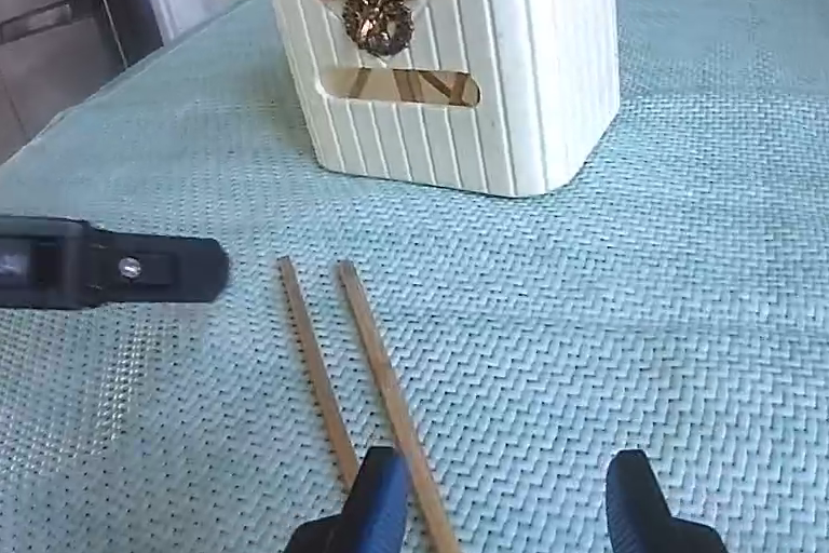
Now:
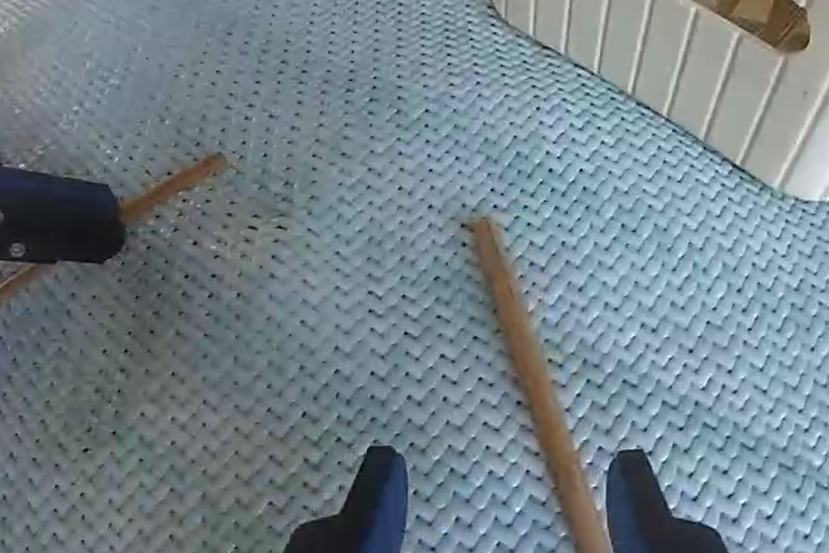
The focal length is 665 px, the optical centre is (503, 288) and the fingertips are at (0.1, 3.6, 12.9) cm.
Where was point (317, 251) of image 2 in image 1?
[235, 310]
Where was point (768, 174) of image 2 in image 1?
[504, 190]
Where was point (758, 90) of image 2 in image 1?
[471, 138]
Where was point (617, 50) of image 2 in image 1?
[393, 156]
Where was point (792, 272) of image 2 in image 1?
[532, 232]
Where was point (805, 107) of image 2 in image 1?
[498, 133]
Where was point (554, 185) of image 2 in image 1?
[370, 238]
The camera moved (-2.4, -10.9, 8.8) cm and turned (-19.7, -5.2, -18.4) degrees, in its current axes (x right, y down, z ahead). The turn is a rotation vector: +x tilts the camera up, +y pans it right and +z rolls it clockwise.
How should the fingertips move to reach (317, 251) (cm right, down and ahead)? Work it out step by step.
In image 1: (235, 310)
Lens distortion: small
Corrected for the turn = (235, 310) rotated by (19.7, 5.2, 18.4) degrees = (331, -1)
Disparity in y = -1 - 251 = -252 px
Pixels from centre = -1 - 288 = -289 px
Depth = (focal length × move down - pixels from centre × move ahead) / disparity = (665 × (-10.9) - (-289) × 8.8) / (-252) = (-7248.5 - (-2543.2)) / (-252) = -4705.3 / (-252) = 18.7 cm
Right of the camera ≈ -5.4 cm
Down from the camera ≈ -1.1 cm
Offset = (right, down, depth) - fingertips = (-5.4, -1.1, 18.7) - (0.1, 3.6, 12.9) = (-5.5, -4.7, 5.8) cm
Is that point where the fingertips would close? no
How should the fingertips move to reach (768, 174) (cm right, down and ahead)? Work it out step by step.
In image 1: (504, 190)
Lens distortion: large, but it mostly cancels out here
Corrected for the turn = (504, 190) rotated by (19.7, 5.2, 18.4) degrees = (643, -47)
Disparity in y = -47 - 174 = -221 px
Pixels from centre = -47 - 288 = -335 px
Depth = (focal length × move down - pixels from centre × move ahead) / disparity = (665 × (-10.9) - (-335) × 8.8) / (-221) = (-7248.5 - (-2948)) / (-221) = -4300.5 / (-221) = 19.5 cm
Right of the camera ≈ 8.3 cm
Down from the camera ≈ -3.6 cm
Offset = (right, down, depth) - fingertips = (8.3, -3.6, 19.5) - (0.1, 3.6, 12.9) = (8.2, -7.2, 6.6) cm
Is that point where the fingertips would close? no
